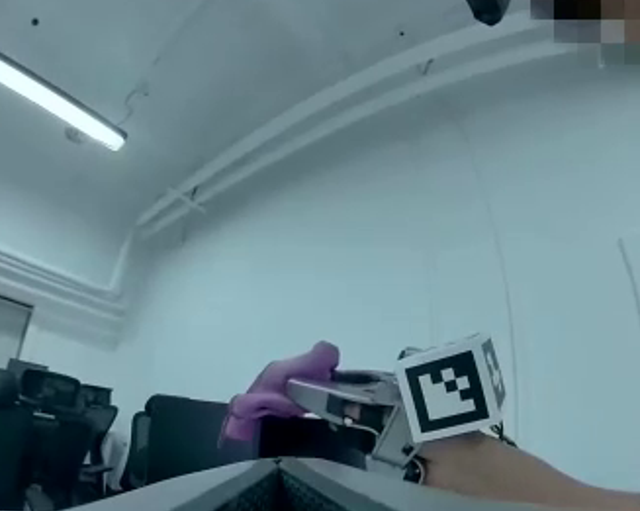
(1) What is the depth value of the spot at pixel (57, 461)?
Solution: 0.843 m.
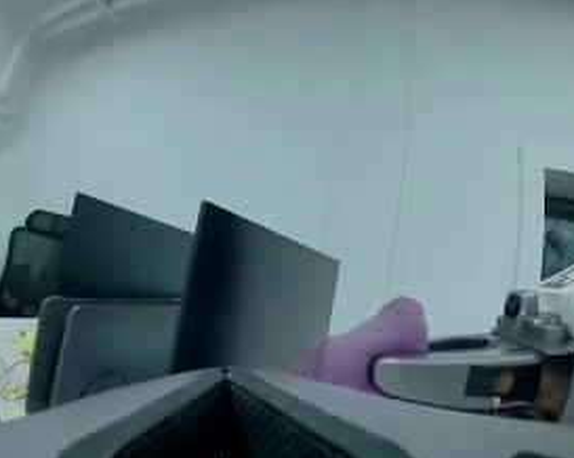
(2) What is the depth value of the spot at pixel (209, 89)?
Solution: 1.830 m.
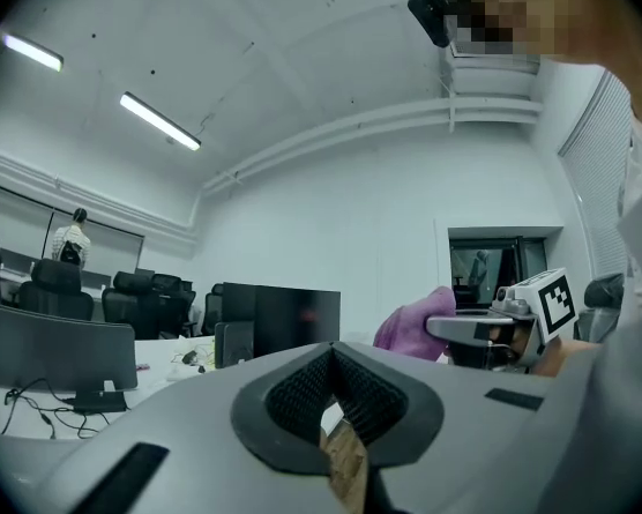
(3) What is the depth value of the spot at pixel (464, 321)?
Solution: 0.158 m.
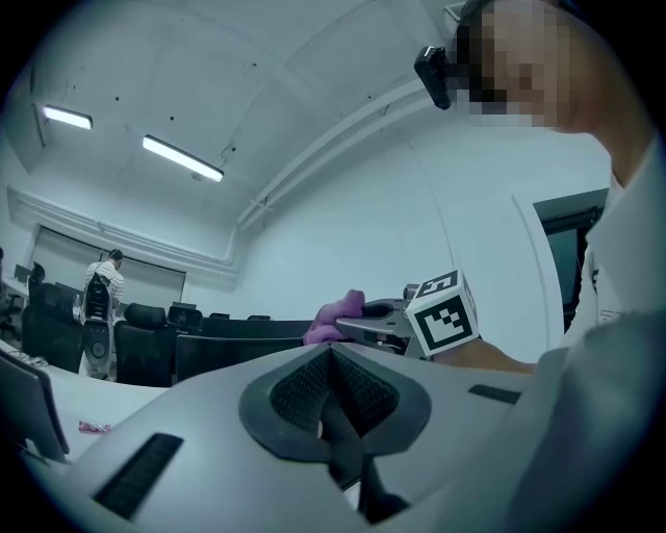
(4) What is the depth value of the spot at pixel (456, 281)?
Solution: 0.138 m.
